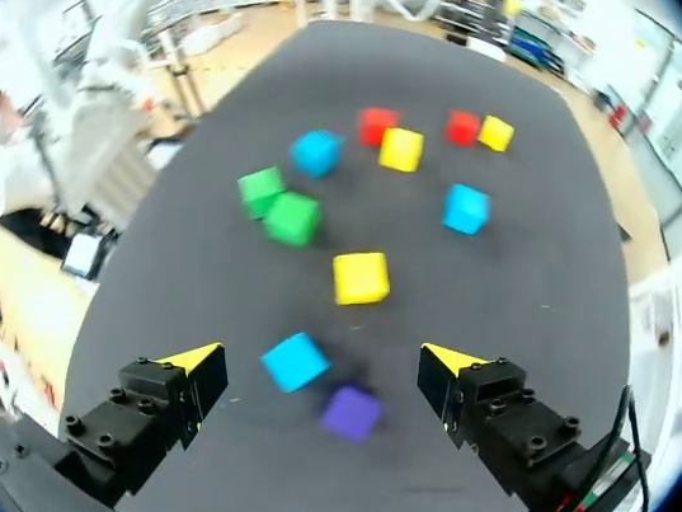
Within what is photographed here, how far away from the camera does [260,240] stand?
23.2cm

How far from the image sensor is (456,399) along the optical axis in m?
0.071

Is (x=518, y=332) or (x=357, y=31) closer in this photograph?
(x=518, y=332)

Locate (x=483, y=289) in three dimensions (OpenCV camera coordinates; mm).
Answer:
(130, 30, 219)

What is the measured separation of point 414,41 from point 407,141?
41.9 cm

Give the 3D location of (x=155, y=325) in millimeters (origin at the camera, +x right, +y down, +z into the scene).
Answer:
(-166, 64, 194)

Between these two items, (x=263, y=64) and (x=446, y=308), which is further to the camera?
(x=263, y=64)

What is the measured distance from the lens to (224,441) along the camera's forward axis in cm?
16.0

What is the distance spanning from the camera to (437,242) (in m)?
0.237

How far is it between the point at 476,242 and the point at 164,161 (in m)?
1.018

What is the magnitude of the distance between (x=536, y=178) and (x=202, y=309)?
1.371 feet

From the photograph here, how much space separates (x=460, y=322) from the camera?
8.15 inches

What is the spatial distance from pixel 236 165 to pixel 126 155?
0.399m

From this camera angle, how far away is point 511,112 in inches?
13.45

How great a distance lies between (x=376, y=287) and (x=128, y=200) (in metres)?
0.600

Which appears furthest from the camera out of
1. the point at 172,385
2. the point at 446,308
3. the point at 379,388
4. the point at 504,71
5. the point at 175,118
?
the point at 175,118

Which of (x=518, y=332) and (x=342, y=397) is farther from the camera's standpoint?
(x=518, y=332)

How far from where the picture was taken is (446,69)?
0.383 m

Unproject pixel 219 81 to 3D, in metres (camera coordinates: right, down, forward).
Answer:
(-0.944, -1.371, 1.621)

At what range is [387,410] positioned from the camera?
0.178 m

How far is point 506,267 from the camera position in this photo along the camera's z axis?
0.228 m

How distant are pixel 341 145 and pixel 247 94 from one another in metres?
0.185

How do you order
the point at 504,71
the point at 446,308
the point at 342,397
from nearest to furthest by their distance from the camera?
the point at 342,397 → the point at 446,308 → the point at 504,71
